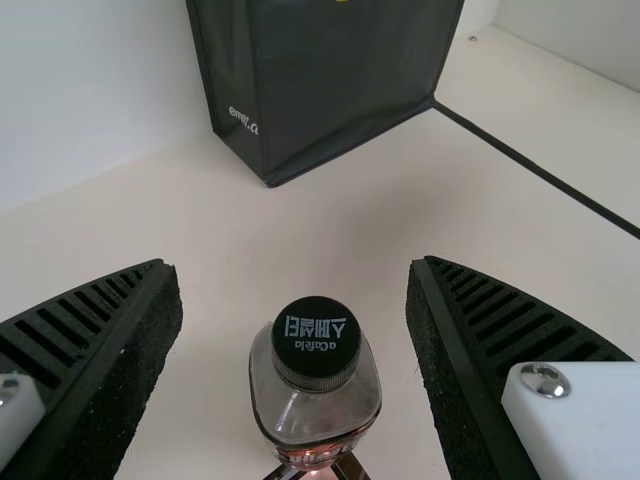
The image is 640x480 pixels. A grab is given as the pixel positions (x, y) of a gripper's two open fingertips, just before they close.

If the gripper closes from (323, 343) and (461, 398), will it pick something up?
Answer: No

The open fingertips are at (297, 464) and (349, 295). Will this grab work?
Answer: Yes

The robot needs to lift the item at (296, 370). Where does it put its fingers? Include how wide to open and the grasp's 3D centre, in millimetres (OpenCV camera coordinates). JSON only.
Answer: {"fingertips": [[279, 453], [337, 294]], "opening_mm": 81, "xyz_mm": [-4, 63, 187]}

